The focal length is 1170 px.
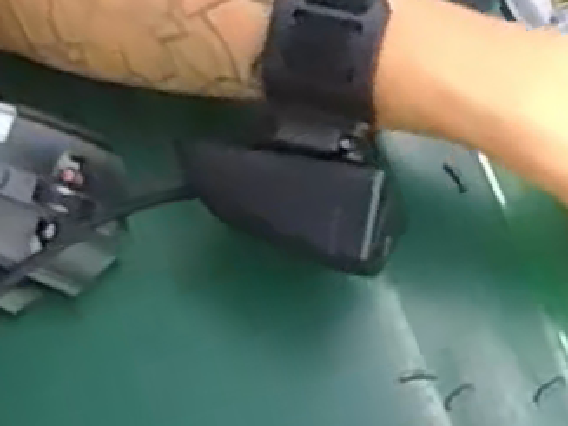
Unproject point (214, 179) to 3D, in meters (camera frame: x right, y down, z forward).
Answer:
(-0.023, -0.011, 0.394)

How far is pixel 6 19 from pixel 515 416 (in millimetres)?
230

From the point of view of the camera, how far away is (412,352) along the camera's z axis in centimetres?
43.6

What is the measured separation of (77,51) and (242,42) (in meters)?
0.064

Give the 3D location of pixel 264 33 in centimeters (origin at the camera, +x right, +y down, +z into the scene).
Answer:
(-0.6, -5.6, 37.3)

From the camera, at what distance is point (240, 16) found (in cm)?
37.4

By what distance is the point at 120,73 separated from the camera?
0.405 m

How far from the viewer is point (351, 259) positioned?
36.8 cm

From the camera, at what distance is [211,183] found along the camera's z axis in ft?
1.297

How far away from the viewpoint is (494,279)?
49.8 centimetres

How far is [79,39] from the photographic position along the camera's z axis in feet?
1.312

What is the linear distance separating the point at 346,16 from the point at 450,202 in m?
0.154

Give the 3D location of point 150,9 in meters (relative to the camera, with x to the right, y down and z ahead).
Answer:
(-0.042, -0.065, 0.383)

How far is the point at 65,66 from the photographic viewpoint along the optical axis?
41.8 cm

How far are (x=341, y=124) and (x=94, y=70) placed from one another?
0.306ft

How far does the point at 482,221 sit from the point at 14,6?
0.696 feet

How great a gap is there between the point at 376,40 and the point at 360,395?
0.453 ft

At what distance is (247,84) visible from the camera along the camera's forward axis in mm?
385
